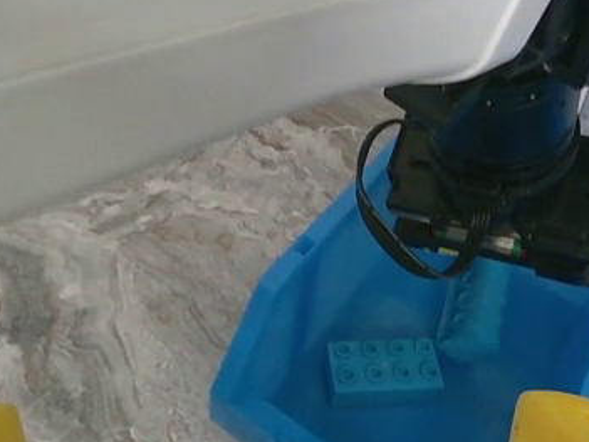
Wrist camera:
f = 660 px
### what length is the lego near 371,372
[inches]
I make the lego near 371,372 about 2.5 in.

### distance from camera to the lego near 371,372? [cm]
That's 37.3 cm.

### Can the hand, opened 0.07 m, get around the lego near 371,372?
Yes

